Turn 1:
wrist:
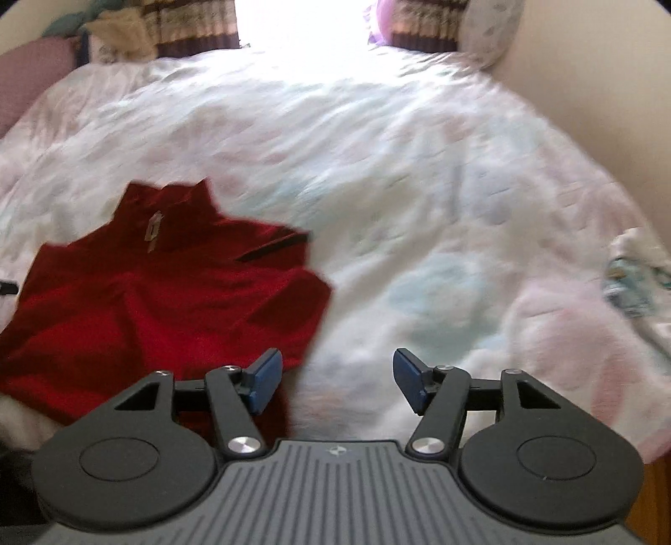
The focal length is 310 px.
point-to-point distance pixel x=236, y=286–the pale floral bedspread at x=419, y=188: 29.6 centimetres
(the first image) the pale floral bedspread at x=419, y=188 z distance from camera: 44.3 centimetres
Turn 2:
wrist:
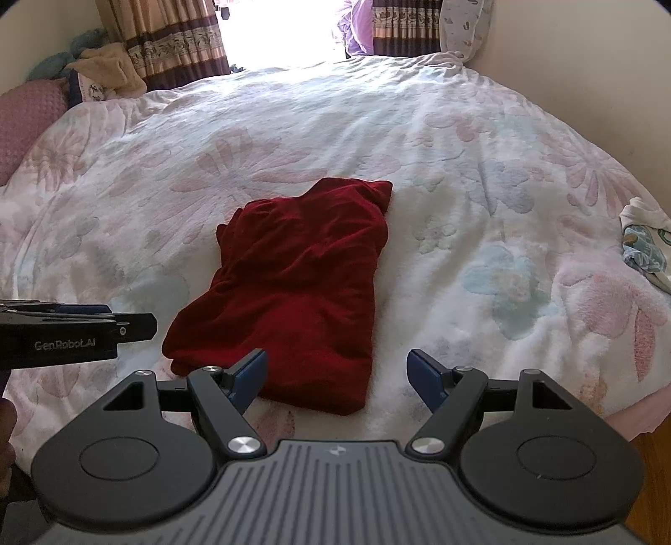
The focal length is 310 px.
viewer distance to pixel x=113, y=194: 59.7 centimetres
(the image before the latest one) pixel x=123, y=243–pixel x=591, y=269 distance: 69.1 centimetres
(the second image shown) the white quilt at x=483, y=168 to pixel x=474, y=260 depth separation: 16.2 centimetres
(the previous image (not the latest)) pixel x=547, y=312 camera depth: 29.5 centimetres
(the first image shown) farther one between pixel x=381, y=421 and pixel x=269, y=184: pixel x=269, y=184
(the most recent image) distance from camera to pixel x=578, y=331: 28.0 centimetres
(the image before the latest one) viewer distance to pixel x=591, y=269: 35.7 centimetres
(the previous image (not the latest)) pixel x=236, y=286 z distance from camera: 32.5 centimetres
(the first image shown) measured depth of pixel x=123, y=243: 36.6 centimetres
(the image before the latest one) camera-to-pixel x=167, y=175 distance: 47.7 centimetres
